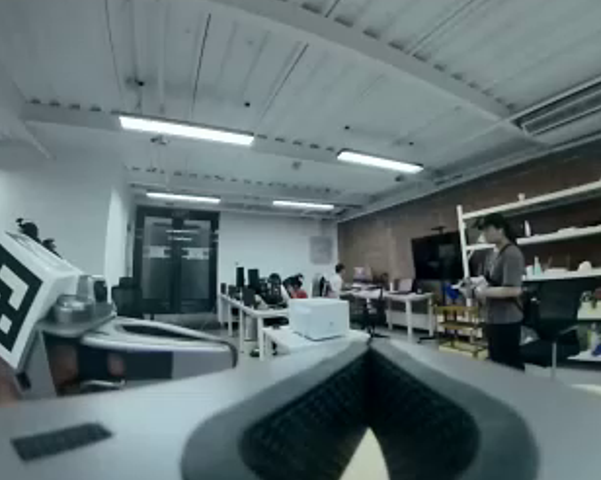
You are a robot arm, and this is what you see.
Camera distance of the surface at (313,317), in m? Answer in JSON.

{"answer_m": 2.073}

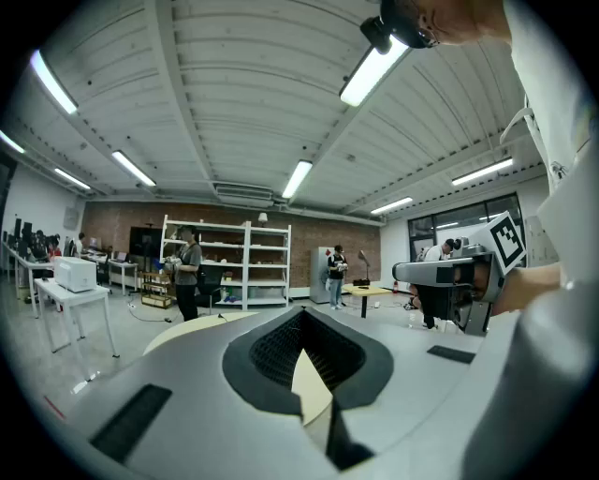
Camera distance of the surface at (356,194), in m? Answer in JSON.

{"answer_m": 3.510}

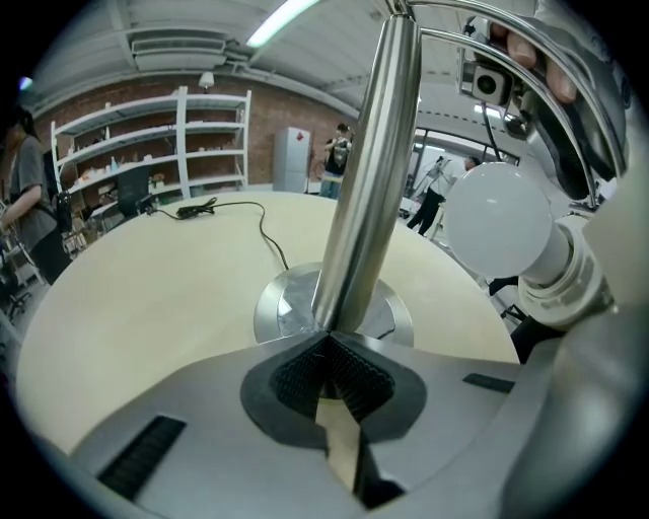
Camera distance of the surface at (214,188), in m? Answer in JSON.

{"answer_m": 2.391}

